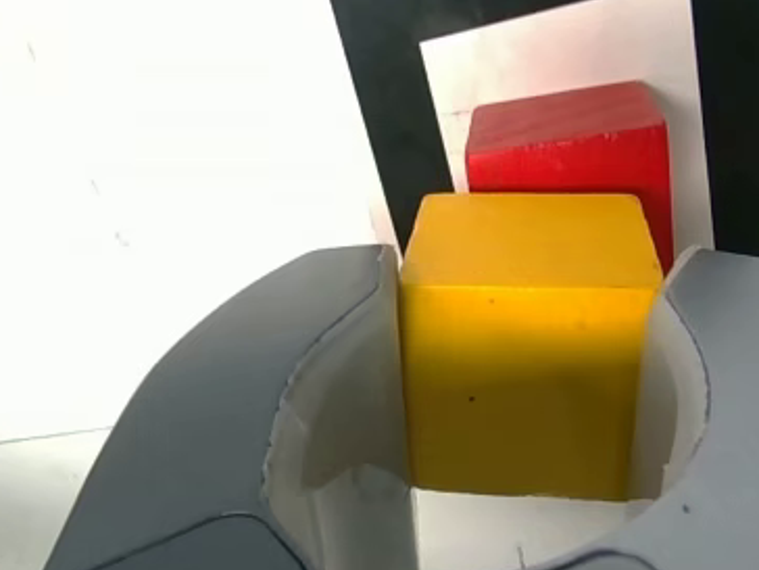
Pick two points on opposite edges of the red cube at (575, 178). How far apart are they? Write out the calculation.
Physical size: about 3.6 cm
Endpoints: (471, 183), (668, 174)
Size in pixels = sqrt((668 - 471)^2 + (183 - 174)^2) = 197 px
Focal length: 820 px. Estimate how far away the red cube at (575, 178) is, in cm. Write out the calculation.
Depth = focal length * physical size / size in pixels = 820 * 3.6 / 197 = 15.0 cm
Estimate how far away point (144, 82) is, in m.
0.207
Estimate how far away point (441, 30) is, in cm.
19.1
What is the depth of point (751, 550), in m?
0.063
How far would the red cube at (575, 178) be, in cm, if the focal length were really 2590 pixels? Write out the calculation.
Depth = focal length * physical size / size in pixels = 2590 * 3.6 / 197 = 47.3 cm
